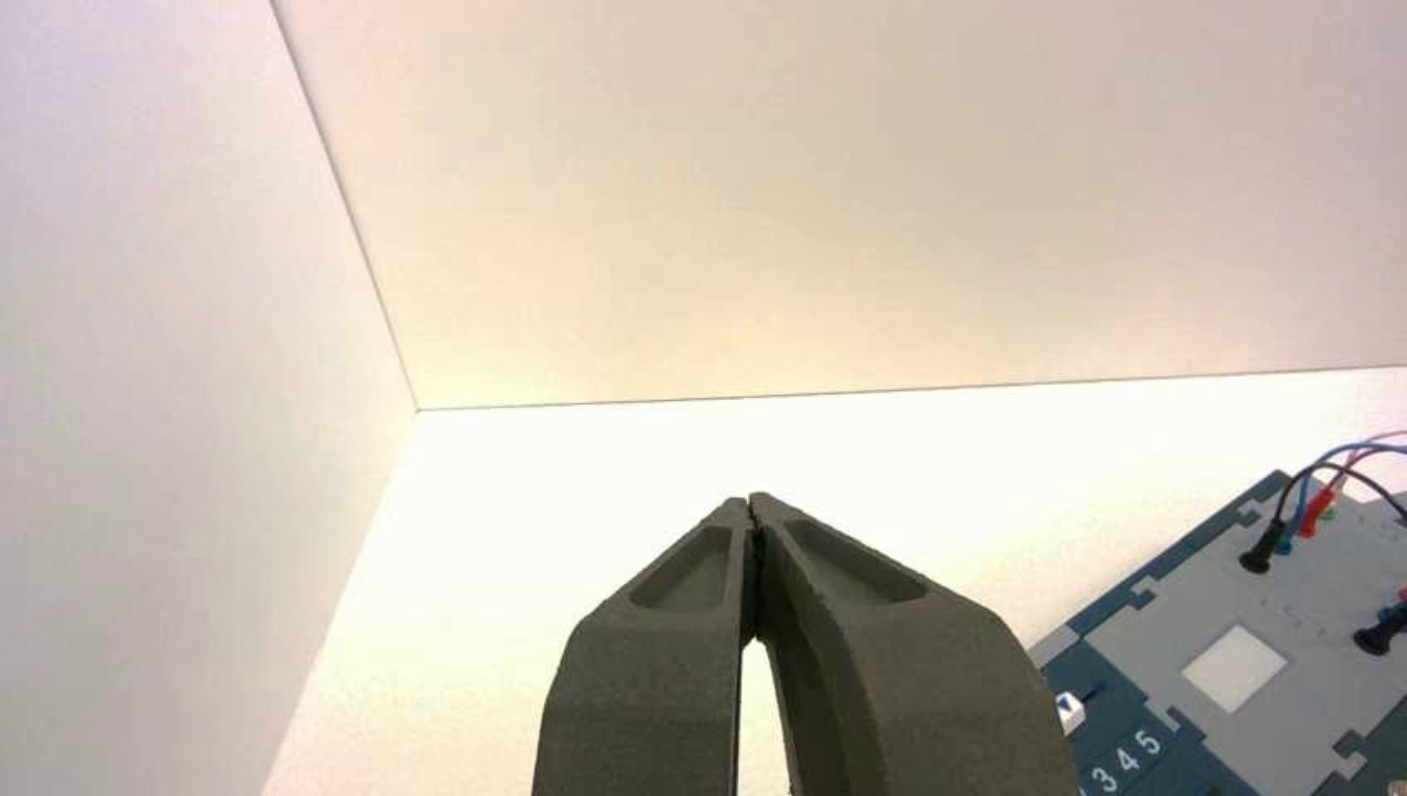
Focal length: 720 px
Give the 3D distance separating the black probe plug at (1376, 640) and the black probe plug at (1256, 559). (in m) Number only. 0.056
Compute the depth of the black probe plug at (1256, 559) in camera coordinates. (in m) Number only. 0.385
